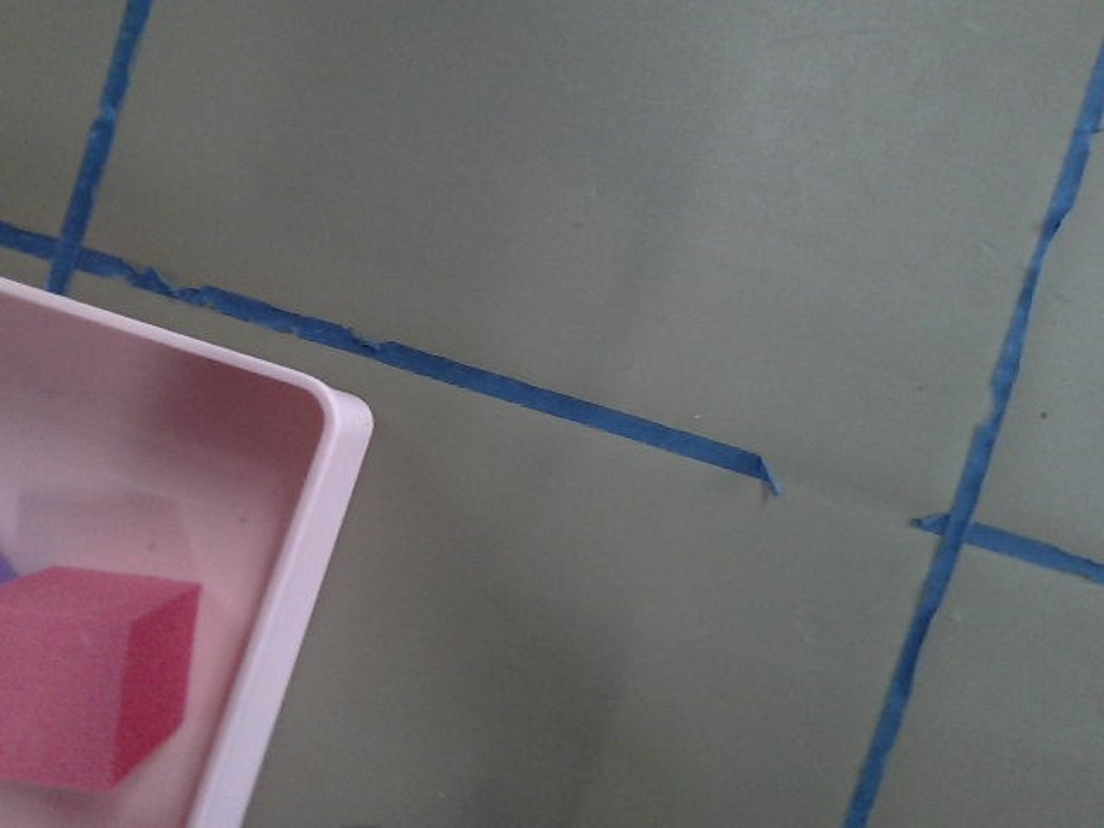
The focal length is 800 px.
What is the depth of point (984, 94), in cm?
33.9
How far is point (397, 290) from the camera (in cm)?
33.7
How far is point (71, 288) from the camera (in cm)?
33.6
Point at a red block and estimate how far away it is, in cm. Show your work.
Pixel: (94, 642)
Edges: (77, 787), (101, 572)
Span in pixels = sqrt((101 - 77)**2 + (787 - 572)**2) = 216 px
True span ~ 8.1 cm
Distance from the camera = focal length * true span / span in pixels = 800 * 8.1 / 216 = 30.0 cm
